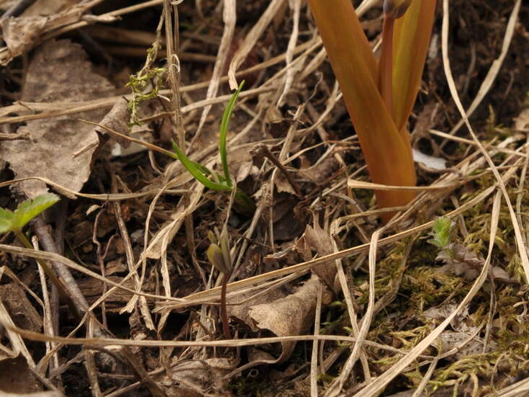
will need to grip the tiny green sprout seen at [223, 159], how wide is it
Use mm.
9 mm.
